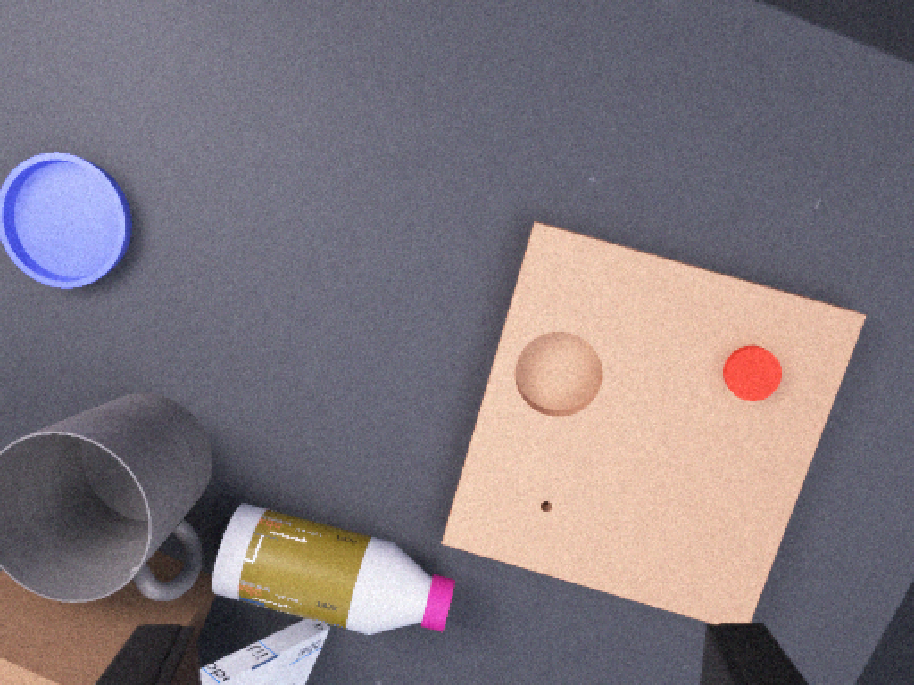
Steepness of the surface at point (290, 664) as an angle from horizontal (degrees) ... 66
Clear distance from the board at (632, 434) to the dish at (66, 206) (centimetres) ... 22
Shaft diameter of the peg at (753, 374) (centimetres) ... 3
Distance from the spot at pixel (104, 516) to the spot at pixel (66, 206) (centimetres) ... 18
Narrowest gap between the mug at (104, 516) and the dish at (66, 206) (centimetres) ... 7
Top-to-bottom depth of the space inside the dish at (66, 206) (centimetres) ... 1
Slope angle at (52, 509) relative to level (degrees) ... 87
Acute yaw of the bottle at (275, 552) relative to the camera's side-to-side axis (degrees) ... 13
